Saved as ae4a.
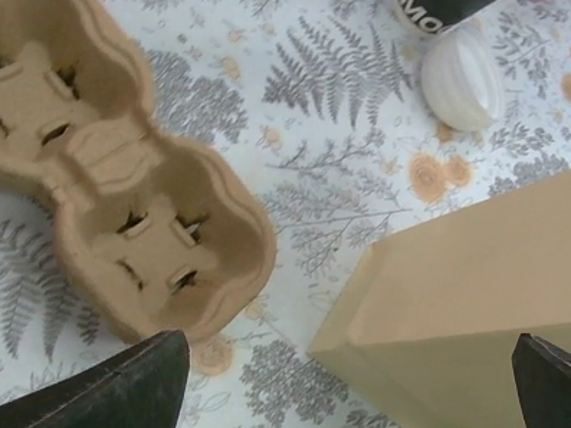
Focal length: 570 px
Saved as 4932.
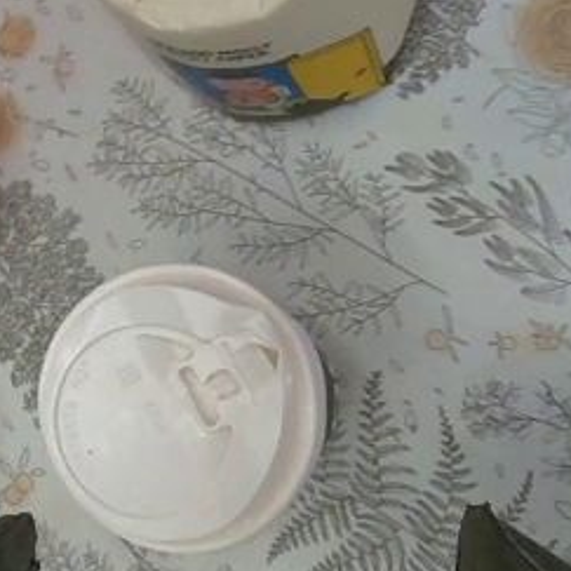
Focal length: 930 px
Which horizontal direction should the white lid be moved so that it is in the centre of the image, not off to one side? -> Right
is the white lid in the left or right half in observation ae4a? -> Right
